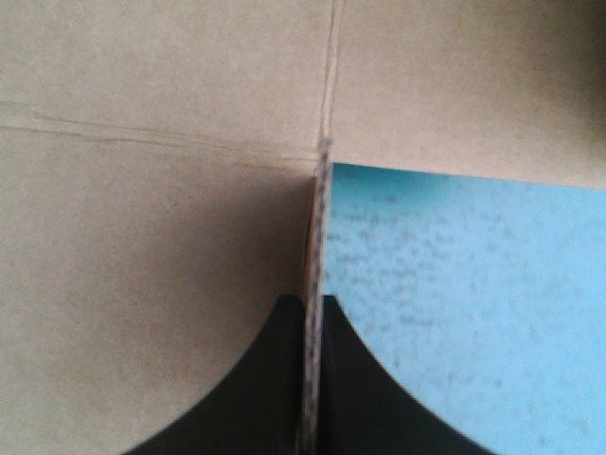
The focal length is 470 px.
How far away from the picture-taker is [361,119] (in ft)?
0.644

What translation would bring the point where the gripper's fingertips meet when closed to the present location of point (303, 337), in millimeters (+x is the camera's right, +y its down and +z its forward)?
(-1, -4, -21)

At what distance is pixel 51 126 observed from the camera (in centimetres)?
16.9

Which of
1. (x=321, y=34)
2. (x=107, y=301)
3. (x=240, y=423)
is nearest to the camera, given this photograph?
(x=240, y=423)

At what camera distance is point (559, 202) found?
0.714 ft

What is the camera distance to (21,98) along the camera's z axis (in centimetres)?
16.7

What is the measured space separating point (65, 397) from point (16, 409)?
0.053 ft

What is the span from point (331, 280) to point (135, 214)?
8.1 cm

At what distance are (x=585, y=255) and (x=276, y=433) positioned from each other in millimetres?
208

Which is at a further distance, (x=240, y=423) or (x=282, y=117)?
(x=282, y=117)

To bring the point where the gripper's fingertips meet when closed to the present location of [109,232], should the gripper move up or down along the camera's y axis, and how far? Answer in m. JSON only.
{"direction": "up", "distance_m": 0.022}

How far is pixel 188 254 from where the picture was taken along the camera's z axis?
17.6 cm

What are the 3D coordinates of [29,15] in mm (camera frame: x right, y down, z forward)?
(-98, -68, 169)

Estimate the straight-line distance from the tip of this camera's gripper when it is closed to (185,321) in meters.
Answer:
0.069

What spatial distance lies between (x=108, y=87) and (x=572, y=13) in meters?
0.209

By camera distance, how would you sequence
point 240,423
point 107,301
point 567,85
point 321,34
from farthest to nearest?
point 567,85 > point 321,34 > point 107,301 > point 240,423

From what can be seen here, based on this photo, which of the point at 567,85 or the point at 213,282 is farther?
the point at 567,85

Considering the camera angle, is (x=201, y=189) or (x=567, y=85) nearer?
(x=201, y=189)

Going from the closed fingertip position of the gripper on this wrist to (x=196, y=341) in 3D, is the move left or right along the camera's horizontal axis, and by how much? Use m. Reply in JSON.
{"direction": "left", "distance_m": 0.041}

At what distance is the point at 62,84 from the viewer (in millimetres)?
170

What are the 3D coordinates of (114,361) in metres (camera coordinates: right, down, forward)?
(-0.067, 0.056, 0.169)

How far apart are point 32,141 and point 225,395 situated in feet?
0.443

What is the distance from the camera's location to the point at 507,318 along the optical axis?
0.691 feet

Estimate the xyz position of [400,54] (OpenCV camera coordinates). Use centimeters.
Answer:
(4.2, -6.5, 20.2)

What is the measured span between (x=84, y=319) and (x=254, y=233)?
67 mm

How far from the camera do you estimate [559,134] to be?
8.58 inches

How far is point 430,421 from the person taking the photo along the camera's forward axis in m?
0.068
